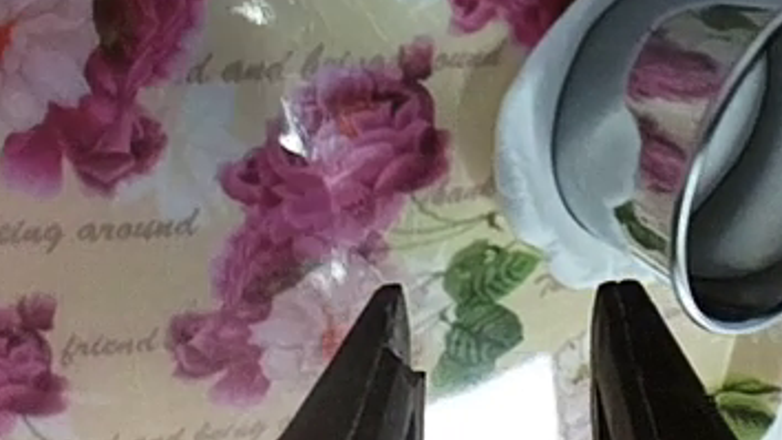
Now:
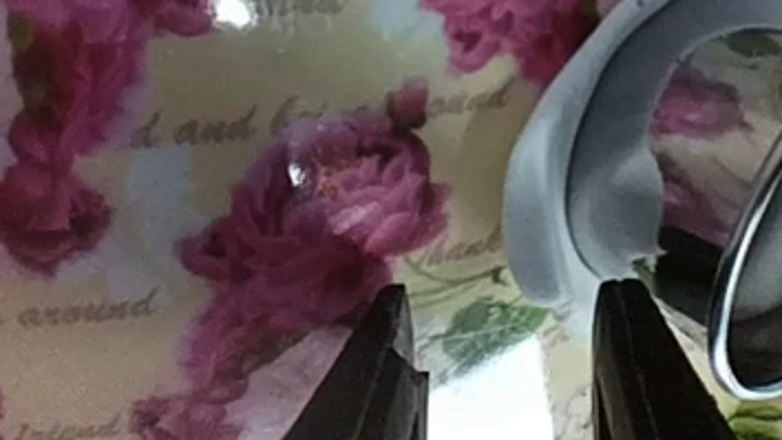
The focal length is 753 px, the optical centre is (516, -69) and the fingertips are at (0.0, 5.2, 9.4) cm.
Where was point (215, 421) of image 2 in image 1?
[241, 340]
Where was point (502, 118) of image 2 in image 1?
[496, 74]
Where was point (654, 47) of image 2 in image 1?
[628, 18]
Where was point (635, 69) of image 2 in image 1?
[611, 37]
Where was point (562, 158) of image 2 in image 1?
[548, 112]
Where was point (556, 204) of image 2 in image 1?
[544, 153]
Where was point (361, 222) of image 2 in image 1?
[374, 160]
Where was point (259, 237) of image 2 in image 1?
[288, 168]
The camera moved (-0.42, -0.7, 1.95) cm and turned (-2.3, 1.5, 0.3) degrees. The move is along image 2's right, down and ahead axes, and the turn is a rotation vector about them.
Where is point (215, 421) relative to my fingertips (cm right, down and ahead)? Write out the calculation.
In image 1: (241, 340)
Lens distortion: too large to triangulate
Depth ≈ 8.4 cm
Right of the camera ≈ -4.2 cm
Down from the camera ≈ 6.8 cm
From the fingertips = (right, down, depth) − fingertips = (-4.2, 6.8, 8.4) − (0.0, 5.2, 9.4) = (-4.2, 1.6, -1.0) cm
Would closing now pinch that exact spot? maybe
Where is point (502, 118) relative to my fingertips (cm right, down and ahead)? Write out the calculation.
In image 1: (496, 74)
Lens distortion: small
Without the rotation = (496, 74) rotated by (2.3, -1.5, -0.3) degrees = (477, 43)
Shift in y = 43 − 118 = -75 px
Pixels from centre = 43 − (-69) = 112 px
Depth = (focal length × move down − pixels from centre × move ahead) / shift = (753 × (-0.7) − 112 × 1.95) / (-75) = (-527.1 − 218.4) / (-75) = -745.5 / (-75) = 9.9 cm
Right of the camera = (x − centre x) × depth / focal length = (502 − 516) × 9.9 / 753 = -0.2 cm
Down from the camera = (y − centre y) × depth / focal length = (118 − (-69)) × 9.9 / 753 = 2.5 cm
From the fingertips = (right, down, depth) − fingertips = (-0.2, 2.5, 9.9) − (0.0, 5.2, 9.4) = (-0.2, -2.7, 0.5) cm
Would closing now pinch that exact spot? no
